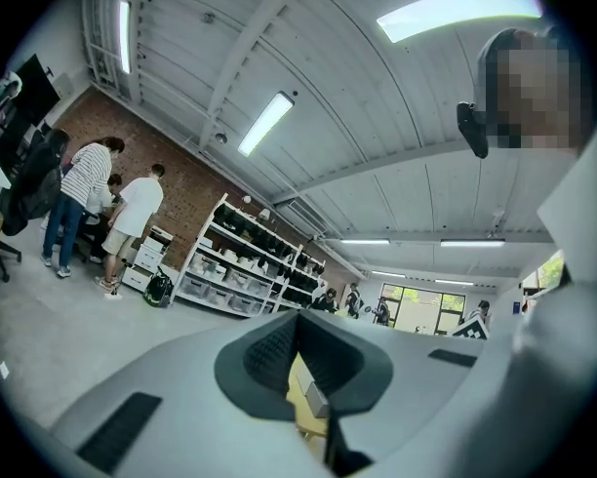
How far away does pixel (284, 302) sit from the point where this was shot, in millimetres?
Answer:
3122 mm.
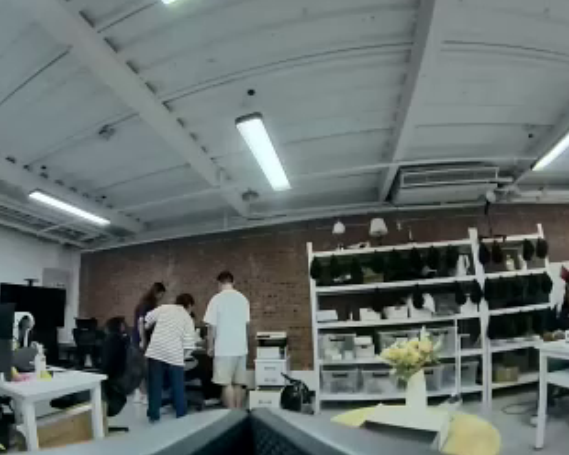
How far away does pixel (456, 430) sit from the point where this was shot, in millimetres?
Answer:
688 mm.
